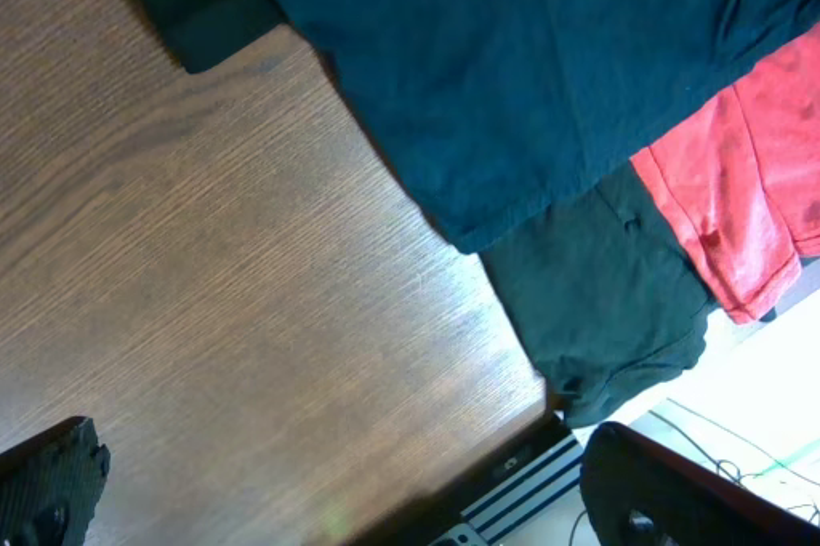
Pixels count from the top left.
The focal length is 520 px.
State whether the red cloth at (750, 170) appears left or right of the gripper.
Right.
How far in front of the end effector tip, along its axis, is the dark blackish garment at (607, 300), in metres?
About 0.227 m.
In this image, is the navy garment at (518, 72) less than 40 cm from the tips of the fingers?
Yep.
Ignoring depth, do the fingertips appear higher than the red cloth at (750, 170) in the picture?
Nope.
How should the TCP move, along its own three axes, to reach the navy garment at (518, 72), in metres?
Right 0.087 m, up 0.047 m and forward 0.203 m.
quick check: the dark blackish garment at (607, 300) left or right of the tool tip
Right.
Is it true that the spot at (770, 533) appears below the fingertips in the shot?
Yep.
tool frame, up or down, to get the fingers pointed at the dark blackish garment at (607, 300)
Down.
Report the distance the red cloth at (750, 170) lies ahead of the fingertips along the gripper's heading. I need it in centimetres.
About 23.9 cm.
